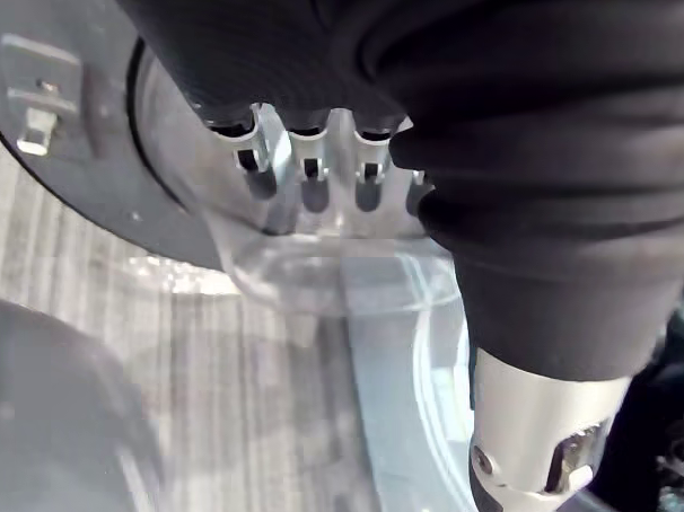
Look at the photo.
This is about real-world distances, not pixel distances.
the spot at column 76, row 67 / the spot at column 532, row 370 distance ... 0.209 m
the spot at column 279, row 372 / the spot at column 316, row 72 distance ... 0.609 m
the spot at column 235, row 453 / the spot at column 90, row 68 distance ... 0.561 m
depth separation the spot at column 316, row 72 to the spot at column 76, row 67 ... 0.078 m
the spot at column 90, row 68 distance to camera ... 0.158 m
the spot at column 235, row 453 vs the spot at column 531, row 479 nearer ... the spot at column 531, row 479
measured depth of the spot at column 532, row 370 ... 0.067 m
depth reading for the spot at column 279, row 372 ... 0.621 m
